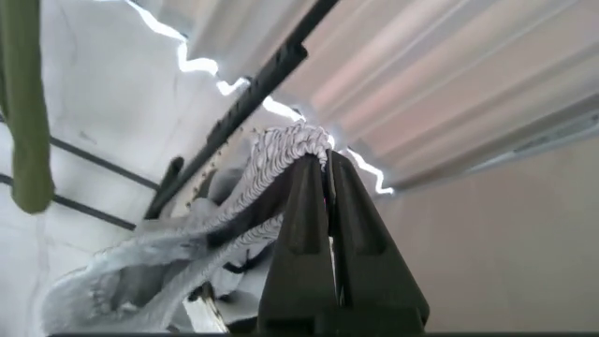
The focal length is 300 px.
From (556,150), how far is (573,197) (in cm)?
18.4

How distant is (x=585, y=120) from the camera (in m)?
1.06

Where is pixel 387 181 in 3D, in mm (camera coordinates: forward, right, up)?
(1671, 497, -74)

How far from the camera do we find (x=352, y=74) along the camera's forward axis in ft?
4.06

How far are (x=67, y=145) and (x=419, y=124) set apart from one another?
4.309 ft

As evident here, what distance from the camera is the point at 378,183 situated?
1.69 meters

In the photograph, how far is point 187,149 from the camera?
3.477ft

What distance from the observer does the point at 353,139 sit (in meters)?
1.46

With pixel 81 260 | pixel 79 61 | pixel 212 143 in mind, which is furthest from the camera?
pixel 79 61

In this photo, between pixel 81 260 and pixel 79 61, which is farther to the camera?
pixel 79 61

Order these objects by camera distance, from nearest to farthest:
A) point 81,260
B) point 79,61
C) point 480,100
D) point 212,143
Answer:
point 212,143
point 81,260
point 79,61
point 480,100

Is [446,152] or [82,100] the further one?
[446,152]

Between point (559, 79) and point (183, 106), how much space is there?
1351 millimetres

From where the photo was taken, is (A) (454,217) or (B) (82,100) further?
(A) (454,217)

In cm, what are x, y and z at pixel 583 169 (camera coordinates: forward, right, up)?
(91.5, 88.3, -0.8)

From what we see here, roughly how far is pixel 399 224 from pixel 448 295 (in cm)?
35.6

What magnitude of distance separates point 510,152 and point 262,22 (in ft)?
3.70

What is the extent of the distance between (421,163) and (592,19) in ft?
2.63

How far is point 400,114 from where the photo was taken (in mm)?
1322

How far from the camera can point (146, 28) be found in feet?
3.83

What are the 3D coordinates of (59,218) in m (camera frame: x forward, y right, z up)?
(0.770, -0.613, -0.132)

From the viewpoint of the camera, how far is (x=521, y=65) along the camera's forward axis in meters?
1.05

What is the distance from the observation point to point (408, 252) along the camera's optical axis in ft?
4.00
